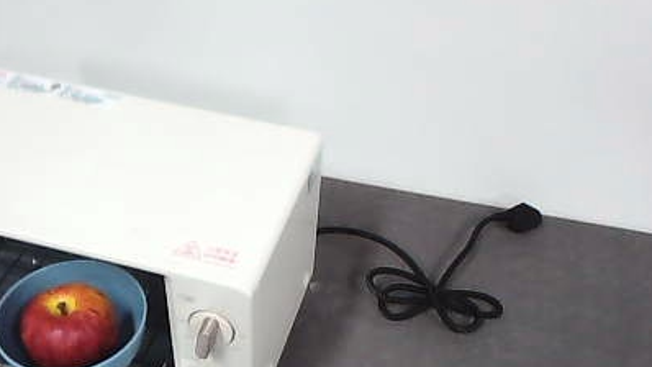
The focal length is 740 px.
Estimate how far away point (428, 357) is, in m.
0.739
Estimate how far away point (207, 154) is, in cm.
62.8
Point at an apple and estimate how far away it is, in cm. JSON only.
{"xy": [71, 326], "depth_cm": 57.0}
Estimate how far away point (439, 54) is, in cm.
78.7
